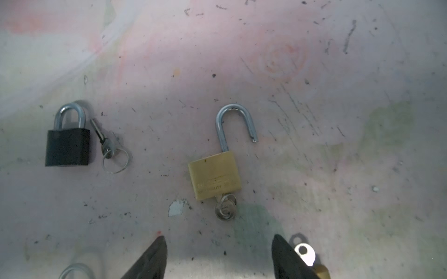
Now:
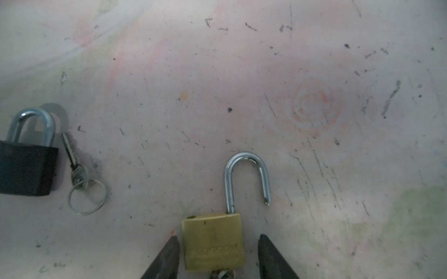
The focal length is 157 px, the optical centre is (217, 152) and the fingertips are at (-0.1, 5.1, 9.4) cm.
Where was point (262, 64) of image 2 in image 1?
[235, 33]
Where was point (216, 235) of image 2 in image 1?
[215, 168]
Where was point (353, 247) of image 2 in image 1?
[334, 164]
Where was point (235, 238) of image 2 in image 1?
[231, 168]
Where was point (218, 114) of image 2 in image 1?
[205, 80]
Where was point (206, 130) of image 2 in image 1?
[197, 95]
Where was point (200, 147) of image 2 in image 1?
[195, 109]
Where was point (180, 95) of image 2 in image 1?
[173, 73]
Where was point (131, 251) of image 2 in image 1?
[154, 197]
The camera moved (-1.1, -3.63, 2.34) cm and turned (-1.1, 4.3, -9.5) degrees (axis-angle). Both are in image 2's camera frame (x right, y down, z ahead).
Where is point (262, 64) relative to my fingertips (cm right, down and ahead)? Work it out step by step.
Match in image 1: (235, 33)
Lens distortion: small, but non-square pixels can throw off triangulation
Depth by eye ≈ 11.2 cm
Right of the camera ≈ 3.2 cm
Down from the camera ≈ -5.9 cm
Offset = (right, down, depth) − fingertips = (3.2, -5.9, 11.2) − (-0.1, 5.1, 9.4) = (3.3, -11.0, 1.8) cm
Between the fingers? no
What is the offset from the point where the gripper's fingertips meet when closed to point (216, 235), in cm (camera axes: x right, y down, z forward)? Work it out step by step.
Match in image 1: (215, 168)
Lens distortion: small
Corrected for the turn = (215, 168) rotated by (1.1, -4.3, 9.5) degrees = (201, 164)
Disparity in y = 164 − 235 = -71 px
Pixels from centre = 164 − 152 = 12 px
Depth = (focal length × move down − pixels from centre × move ahead) / disparity = (157 × (-3.63) − 12 × 2.34) / (-71) = (-569.91 − 28.08) / (-71) = -597.99 / (-71) = 8.4 cm
Right of the camera ≈ -0.1 cm
Down from the camera ≈ 4.1 cm
Offset = (right, down, depth) − fingertips = (-0.1, 4.1, 8.4) − (-0.1, 5.1, 9.4) = (0.0, -1.0, -1.0) cm
Between the fingers? maybe
